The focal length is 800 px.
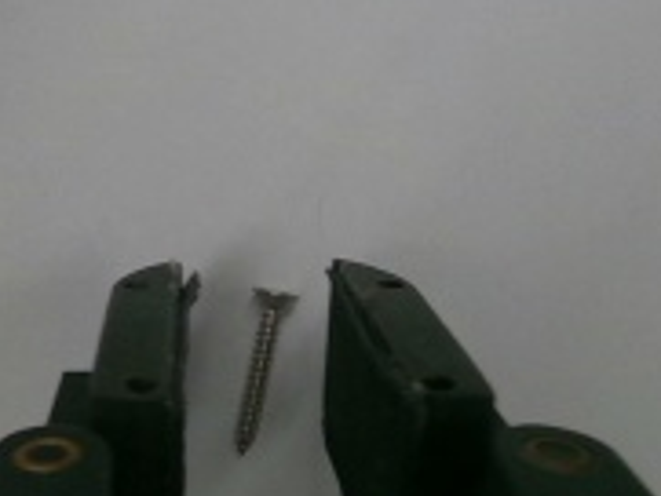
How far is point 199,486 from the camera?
0.375ft

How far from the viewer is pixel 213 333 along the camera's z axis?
118 millimetres

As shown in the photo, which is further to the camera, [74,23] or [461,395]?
[74,23]

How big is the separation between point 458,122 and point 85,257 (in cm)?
6.2

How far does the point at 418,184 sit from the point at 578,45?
3.5 cm

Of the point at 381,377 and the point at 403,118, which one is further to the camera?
the point at 403,118

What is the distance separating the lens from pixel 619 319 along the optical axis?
0.430 ft

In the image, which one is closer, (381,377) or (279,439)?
(381,377)

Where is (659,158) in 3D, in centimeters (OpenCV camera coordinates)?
(5.0, -1.4, 13.7)

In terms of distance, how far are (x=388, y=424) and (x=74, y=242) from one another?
6.1 cm

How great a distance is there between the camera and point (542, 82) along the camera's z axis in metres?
0.14

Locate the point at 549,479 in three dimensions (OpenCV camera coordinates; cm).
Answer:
(1.8, 2.0, 7.1)

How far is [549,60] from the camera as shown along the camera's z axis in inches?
5.35

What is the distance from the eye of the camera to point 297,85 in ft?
0.42

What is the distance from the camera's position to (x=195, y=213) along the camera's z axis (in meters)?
0.12

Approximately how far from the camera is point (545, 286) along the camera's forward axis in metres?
0.13

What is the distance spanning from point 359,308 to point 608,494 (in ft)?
0.11

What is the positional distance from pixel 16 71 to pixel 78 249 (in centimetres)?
3.0

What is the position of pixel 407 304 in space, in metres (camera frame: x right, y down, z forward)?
(0.008, 0.006, 0.091)

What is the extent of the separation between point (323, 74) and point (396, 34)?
1.4 cm

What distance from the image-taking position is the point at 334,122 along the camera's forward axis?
0.13m
